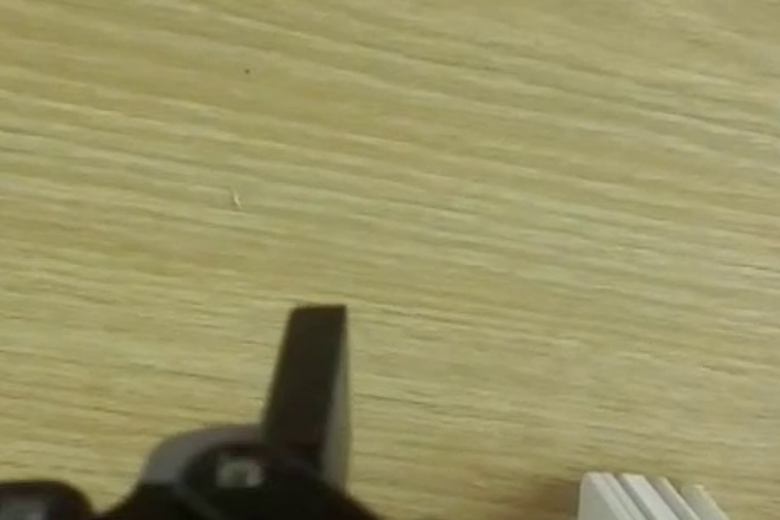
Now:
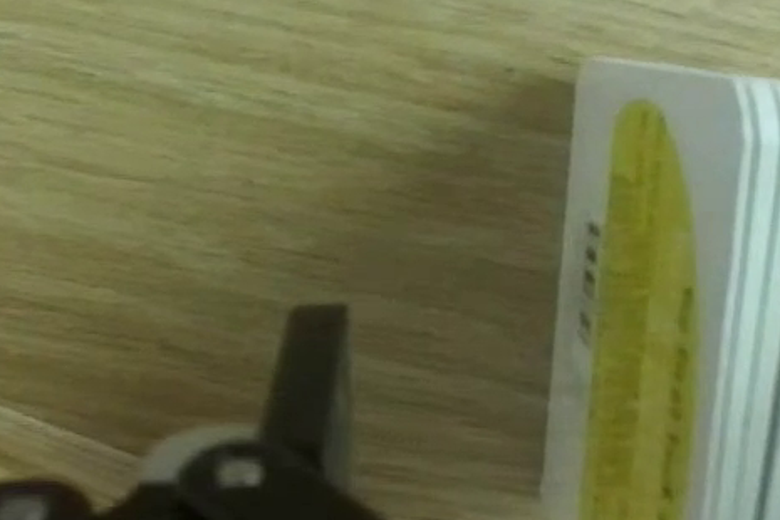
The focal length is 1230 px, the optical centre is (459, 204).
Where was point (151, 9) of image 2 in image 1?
hidden
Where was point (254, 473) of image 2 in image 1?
on the gripper
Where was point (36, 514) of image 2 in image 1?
on the gripper
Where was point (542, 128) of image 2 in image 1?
[557, 509]
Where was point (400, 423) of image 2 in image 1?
out of view
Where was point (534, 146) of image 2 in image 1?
out of view
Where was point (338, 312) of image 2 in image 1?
on the gripper
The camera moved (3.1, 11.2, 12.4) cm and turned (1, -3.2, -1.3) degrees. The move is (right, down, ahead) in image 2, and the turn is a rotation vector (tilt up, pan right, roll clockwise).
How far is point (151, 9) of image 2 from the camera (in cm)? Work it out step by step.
Match in image 1: hidden, so can't triangulate
Depth ≈ 22.9 cm
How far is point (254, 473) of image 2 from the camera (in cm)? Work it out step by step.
Match in image 1: it moves with the camera, so can't triangulate
Depth ≈ 11.5 cm
